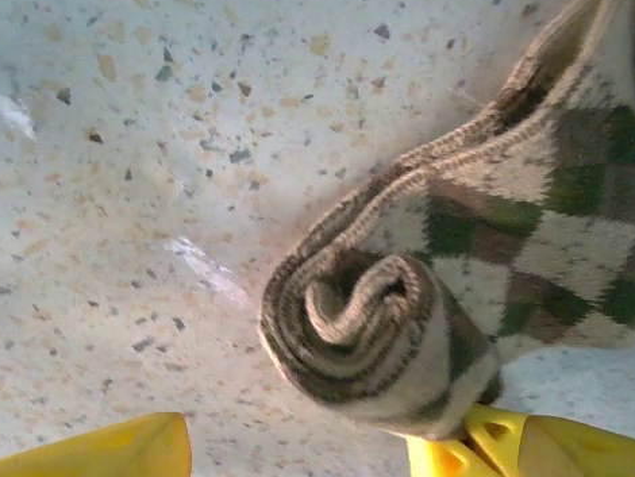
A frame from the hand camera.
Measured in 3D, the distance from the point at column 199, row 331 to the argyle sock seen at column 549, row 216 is 84 mm.
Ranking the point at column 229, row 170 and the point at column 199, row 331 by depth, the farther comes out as the point at column 199, row 331.
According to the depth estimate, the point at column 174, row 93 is 94 mm from the camera.
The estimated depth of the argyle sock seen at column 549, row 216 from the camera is 108 mm.
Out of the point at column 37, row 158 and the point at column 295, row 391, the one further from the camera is the point at column 295, row 391.
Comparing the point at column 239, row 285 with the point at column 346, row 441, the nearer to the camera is the point at column 239, row 285.
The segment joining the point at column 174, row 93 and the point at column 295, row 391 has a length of 89 mm.
